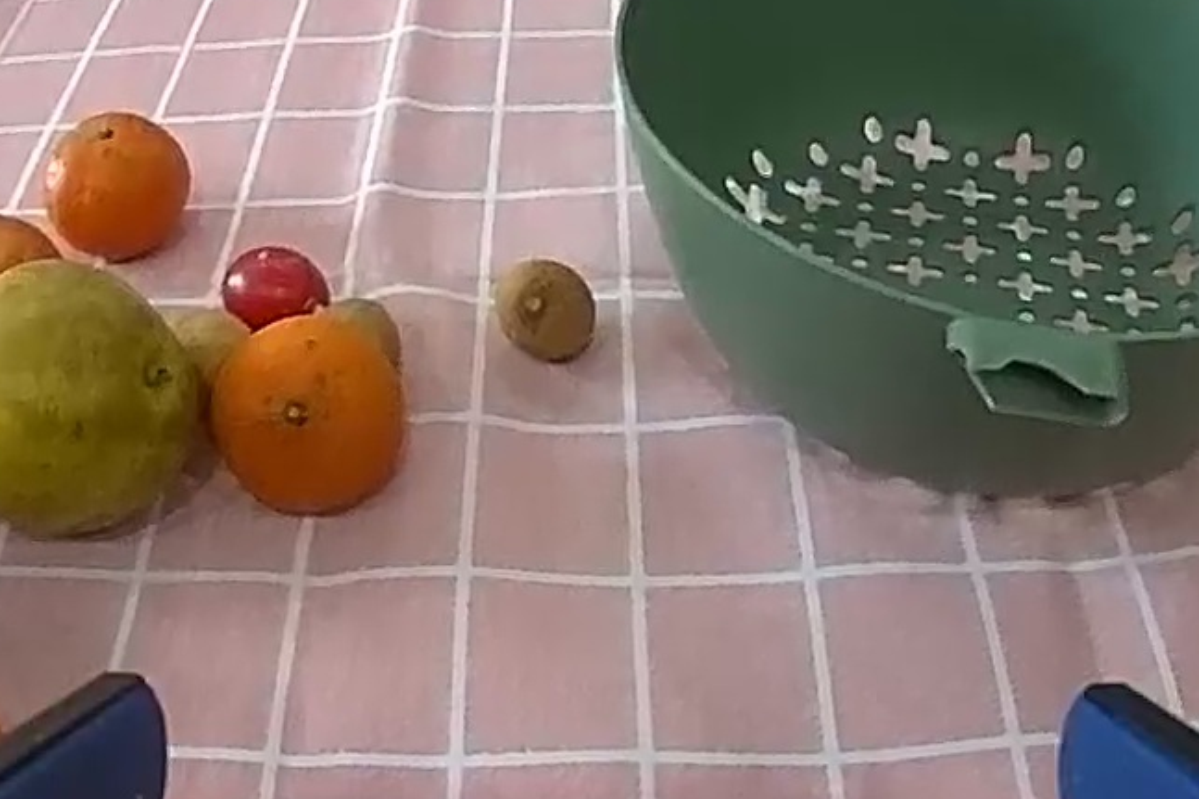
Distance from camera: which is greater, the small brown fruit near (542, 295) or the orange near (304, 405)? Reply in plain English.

The small brown fruit is deeper.

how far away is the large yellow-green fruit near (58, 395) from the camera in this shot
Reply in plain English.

Estimated at 27.1 centimetres.

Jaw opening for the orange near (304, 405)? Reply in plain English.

Roughly 4.3 centimetres.

